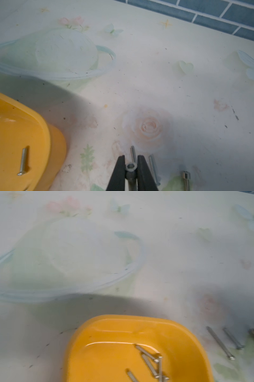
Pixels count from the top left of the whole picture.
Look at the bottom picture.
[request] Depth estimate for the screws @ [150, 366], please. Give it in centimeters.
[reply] 25.4 centimeters
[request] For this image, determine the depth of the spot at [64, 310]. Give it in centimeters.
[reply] 24.0 centimeters
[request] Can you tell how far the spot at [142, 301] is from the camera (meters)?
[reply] 0.296 meters
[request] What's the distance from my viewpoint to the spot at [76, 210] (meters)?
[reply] 0.319 meters
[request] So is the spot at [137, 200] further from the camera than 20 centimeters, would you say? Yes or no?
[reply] yes
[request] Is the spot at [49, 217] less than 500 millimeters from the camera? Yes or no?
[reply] yes
